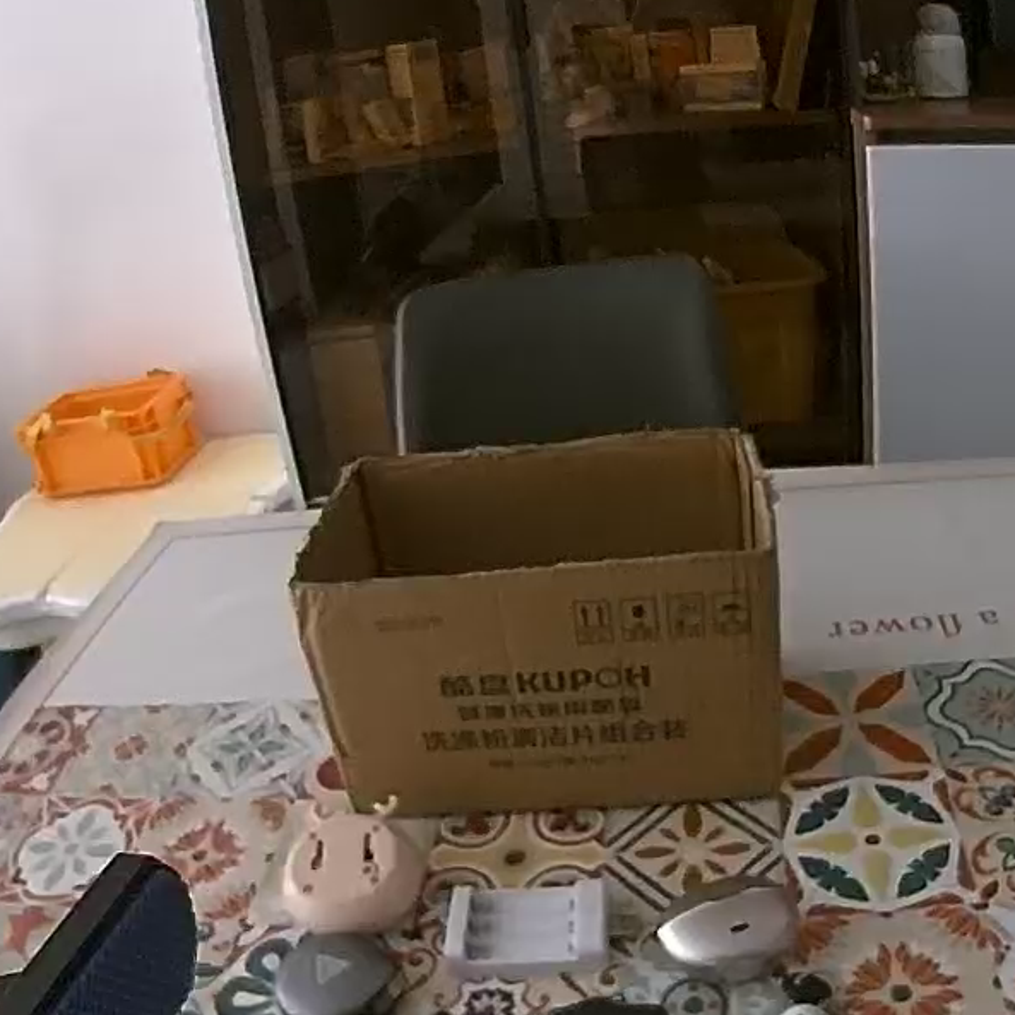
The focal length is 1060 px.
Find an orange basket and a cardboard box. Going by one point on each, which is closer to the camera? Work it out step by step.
Orange basket: pixel (125, 432), depth ≈ 164.8 cm
Cardboard box: pixel (543, 625), depth ≈ 49.0 cm
Depths: 49.0 < 164.8
Closer to the camera: cardboard box
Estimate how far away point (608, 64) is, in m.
1.321
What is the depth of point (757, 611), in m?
0.484
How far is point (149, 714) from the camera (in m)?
0.672
